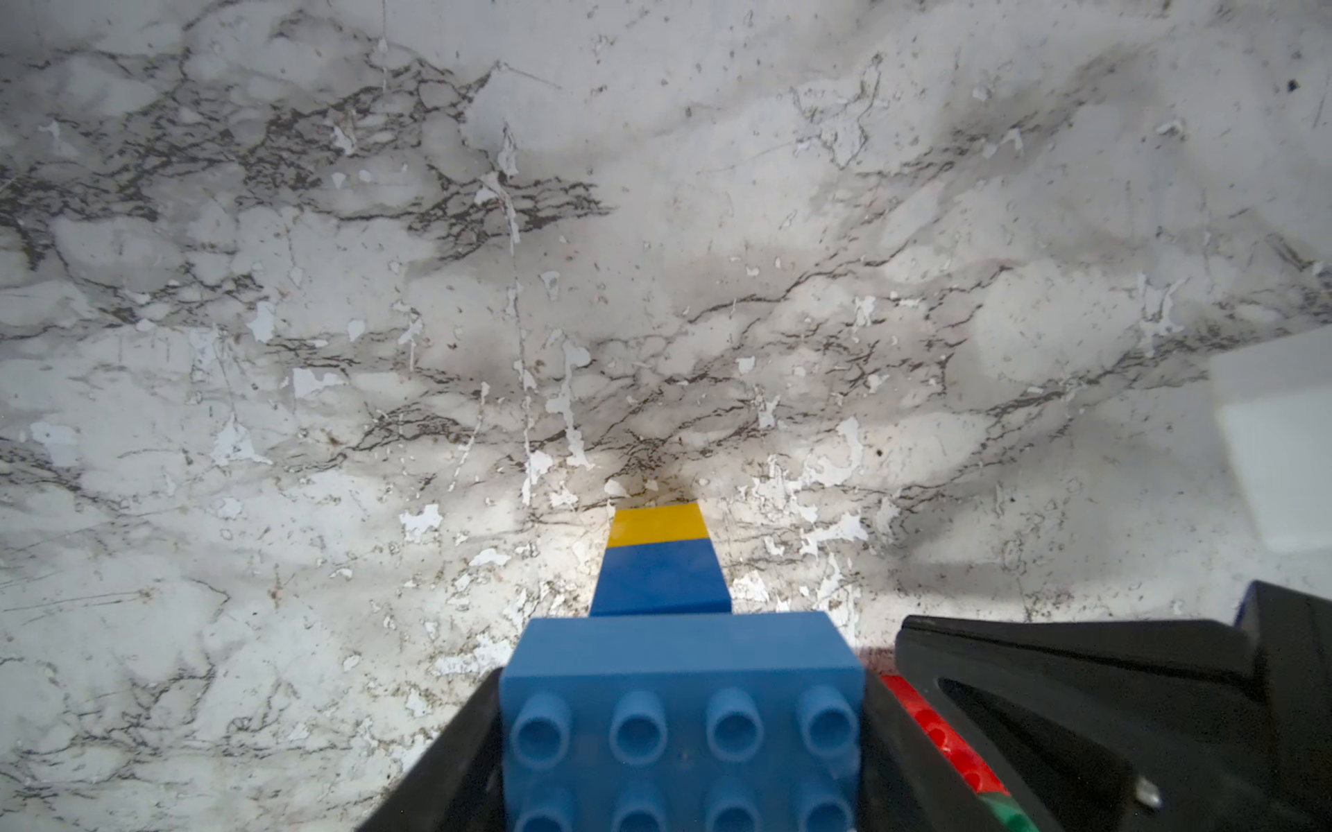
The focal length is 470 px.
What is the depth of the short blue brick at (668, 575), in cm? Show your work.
Actual size ≈ 3.3 cm
Edges: (599, 578), (723, 574)
Size in pixels = sqrt((723 - 599)^2 + (578 - 574)^2) = 124 px
Distance from the camera = focal length * actual size / size in pixels = 470 * 3.3 / 124 = 12.5 cm
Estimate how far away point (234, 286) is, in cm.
15.9
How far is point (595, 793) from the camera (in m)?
0.077
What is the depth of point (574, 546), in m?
0.178
